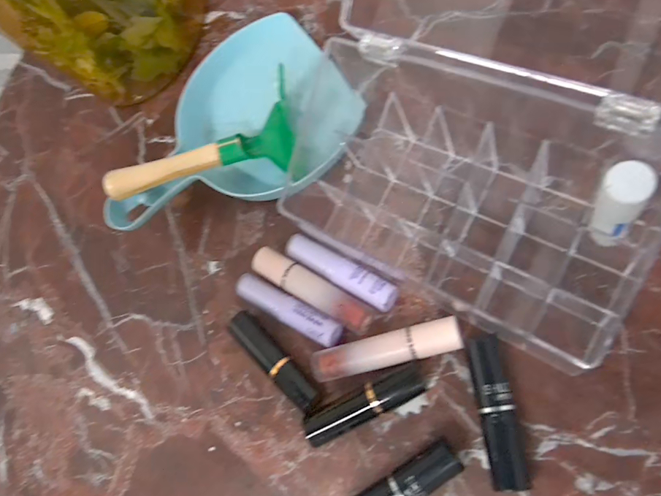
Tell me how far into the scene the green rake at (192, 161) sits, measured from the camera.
The green rake at (192, 161) sits about 36.3cm away.
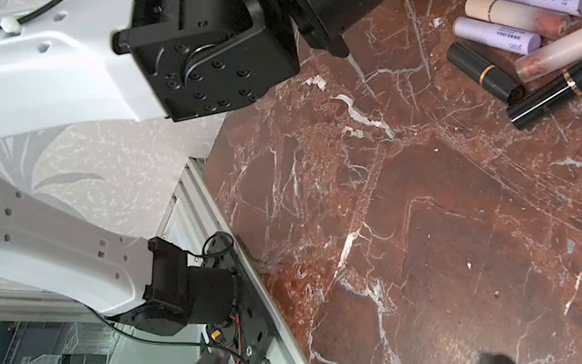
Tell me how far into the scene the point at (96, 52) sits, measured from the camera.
The point at (96, 52) sits about 21.9cm away.
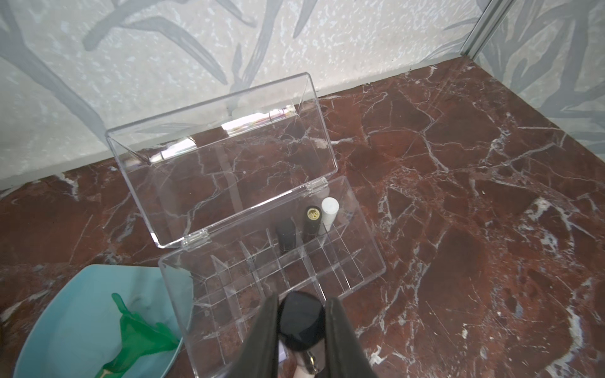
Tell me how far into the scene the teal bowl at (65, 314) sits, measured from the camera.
The teal bowl at (65, 314) sits about 22.6cm away.
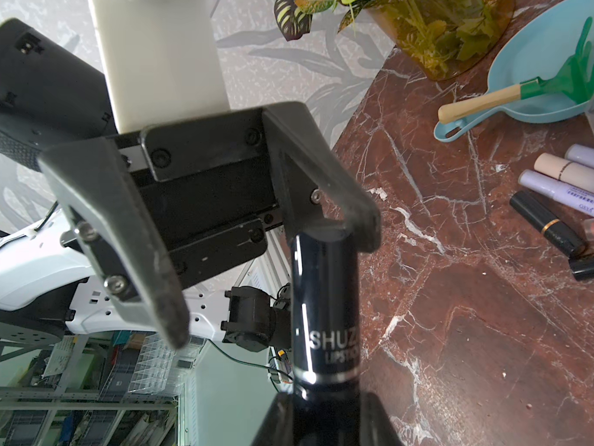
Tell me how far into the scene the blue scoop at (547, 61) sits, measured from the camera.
The blue scoop at (547, 61) sits about 33.1cm away.
